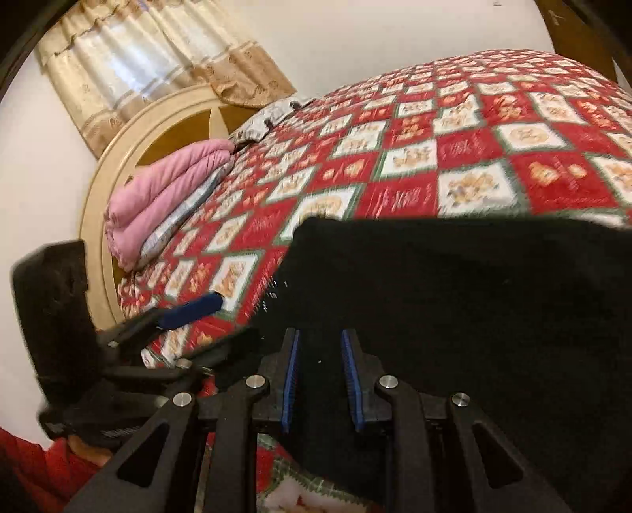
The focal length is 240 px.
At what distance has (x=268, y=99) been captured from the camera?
4.352 feet

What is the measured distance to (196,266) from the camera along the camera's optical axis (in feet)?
1.24

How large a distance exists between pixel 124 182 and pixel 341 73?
1752 millimetres

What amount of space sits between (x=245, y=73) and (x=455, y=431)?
1.89 meters

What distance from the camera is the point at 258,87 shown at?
4.181ft

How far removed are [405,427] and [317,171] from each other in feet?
1.19

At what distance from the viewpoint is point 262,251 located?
28.2 centimetres

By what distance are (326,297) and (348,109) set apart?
60.6 centimetres

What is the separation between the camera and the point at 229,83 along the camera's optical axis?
3.581 ft

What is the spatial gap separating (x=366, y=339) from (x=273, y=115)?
1.25 metres

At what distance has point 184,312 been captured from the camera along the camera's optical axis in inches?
6.81

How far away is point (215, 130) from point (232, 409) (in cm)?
146.7

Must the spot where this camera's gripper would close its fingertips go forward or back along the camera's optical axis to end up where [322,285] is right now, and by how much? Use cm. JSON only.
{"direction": "forward", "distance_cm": 2.9}

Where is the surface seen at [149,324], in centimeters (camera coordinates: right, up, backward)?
(-12.9, -4.1, -15.0)

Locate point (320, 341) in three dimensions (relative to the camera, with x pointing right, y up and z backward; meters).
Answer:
(0.001, -0.043, -0.143)

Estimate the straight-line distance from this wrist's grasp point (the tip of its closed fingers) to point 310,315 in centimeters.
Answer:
2.5

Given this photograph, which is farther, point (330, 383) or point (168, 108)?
point (168, 108)

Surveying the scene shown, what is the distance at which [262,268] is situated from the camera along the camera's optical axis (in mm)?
259

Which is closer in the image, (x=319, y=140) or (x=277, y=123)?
(x=319, y=140)

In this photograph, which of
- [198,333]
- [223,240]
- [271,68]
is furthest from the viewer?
[271,68]

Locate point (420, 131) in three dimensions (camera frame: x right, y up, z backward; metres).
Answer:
(0.155, 0.216, -0.304)

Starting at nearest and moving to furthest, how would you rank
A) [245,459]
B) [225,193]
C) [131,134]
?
[245,459] < [225,193] < [131,134]

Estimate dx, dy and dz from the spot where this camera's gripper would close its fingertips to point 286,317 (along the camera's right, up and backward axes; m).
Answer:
(-0.022, 0.006, -0.031)

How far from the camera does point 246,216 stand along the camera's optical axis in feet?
1.26

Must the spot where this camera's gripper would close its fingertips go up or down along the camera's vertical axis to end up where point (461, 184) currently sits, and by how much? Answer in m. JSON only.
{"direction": "up", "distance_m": 0.118}

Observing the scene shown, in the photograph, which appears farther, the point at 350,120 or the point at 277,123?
the point at 277,123

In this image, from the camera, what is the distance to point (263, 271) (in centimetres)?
25.6
